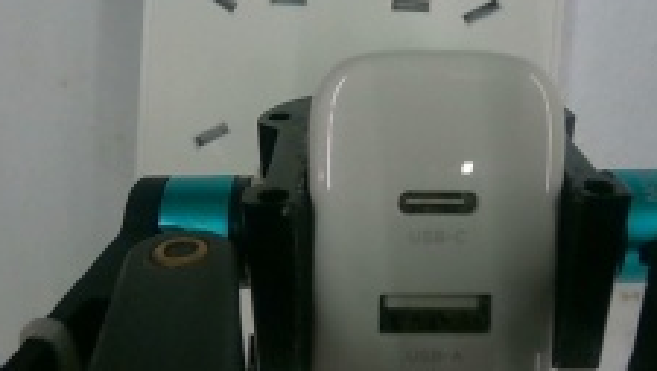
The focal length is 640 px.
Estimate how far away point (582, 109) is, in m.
0.15
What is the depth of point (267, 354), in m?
0.09
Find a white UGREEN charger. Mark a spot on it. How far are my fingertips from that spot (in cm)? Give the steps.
Where the fingertips would meet: pixel (408, 220), depth ≈ 11.2 cm
White UGREEN charger: pixel (433, 132), depth ≈ 9.2 cm
Forward = object depth - fingertip depth = 9.2 - 11.2 = -2.0 cm
Right of the fingertips ≈ 0.2 cm
Down from the fingertips ≈ -1.4 cm
Distance = √(forward² + right² + down²) = √((-2.0)² + 0.2² + (-1.4)²) = 2.4 cm
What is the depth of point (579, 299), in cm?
9.1
